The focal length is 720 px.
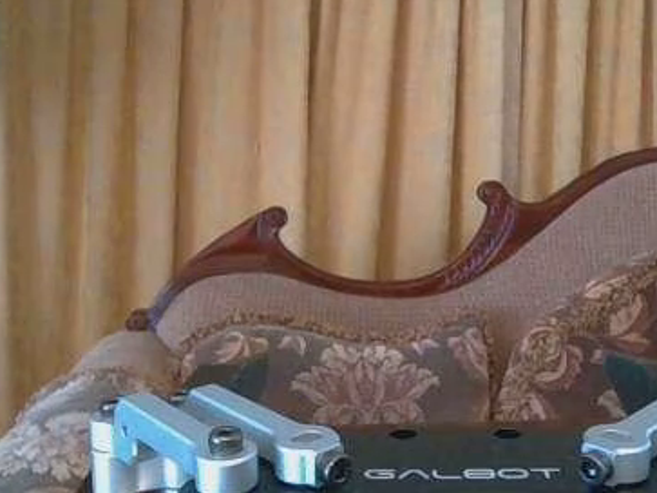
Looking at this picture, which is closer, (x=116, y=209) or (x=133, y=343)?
(x=133, y=343)

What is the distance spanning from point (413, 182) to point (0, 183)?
1.269m

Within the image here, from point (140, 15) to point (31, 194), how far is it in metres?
0.643

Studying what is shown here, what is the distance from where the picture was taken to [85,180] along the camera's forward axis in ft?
7.512

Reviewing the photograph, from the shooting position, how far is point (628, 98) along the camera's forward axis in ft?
7.784

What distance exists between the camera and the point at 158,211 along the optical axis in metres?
2.308

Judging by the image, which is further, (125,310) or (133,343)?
(125,310)

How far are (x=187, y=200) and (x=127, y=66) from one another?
0.451 metres

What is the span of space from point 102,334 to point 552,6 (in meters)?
1.820

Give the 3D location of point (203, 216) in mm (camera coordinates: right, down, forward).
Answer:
(-395, -99, 2341)

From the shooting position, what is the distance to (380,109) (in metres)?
2.300

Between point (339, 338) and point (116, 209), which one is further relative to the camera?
point (116, 209)

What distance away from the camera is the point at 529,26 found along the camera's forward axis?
2.309 m

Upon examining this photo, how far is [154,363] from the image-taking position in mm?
1571

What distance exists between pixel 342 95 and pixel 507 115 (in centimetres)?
54.8

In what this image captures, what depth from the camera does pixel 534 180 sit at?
237.7 centimetres

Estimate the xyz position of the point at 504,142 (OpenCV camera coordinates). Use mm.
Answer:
(579, -344, 2298)

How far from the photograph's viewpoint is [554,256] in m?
1.802

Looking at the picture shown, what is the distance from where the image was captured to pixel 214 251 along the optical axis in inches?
70.59

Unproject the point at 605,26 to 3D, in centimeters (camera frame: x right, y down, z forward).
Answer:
(95.2, -75.8, 233.2)

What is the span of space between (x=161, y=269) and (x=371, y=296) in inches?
32.89
